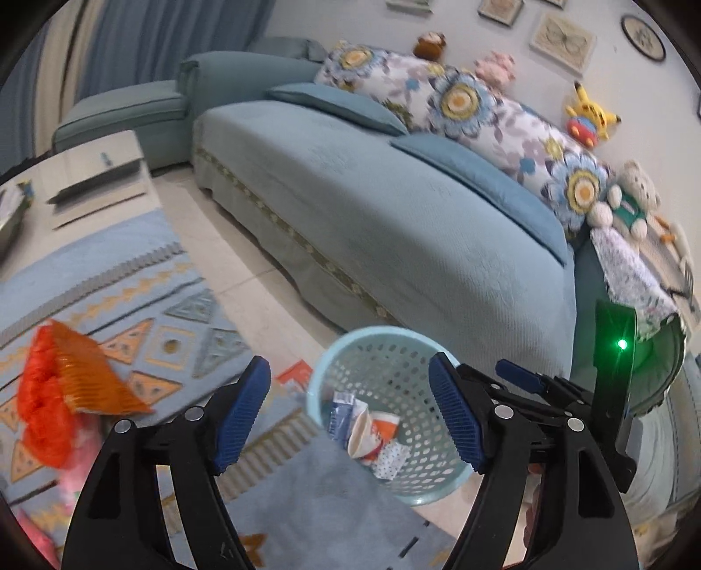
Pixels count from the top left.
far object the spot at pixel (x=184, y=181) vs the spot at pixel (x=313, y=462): The spot at pixel (x=184, y=181)
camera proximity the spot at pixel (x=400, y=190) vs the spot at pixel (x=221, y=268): The spot at pixel (x=400, y=190)
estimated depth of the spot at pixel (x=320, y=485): 18.5 cm
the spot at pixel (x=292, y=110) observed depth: 85.2 cm
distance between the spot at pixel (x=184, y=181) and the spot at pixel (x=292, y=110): 66.4 cm
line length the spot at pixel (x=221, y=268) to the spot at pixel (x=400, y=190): 60.8 cm
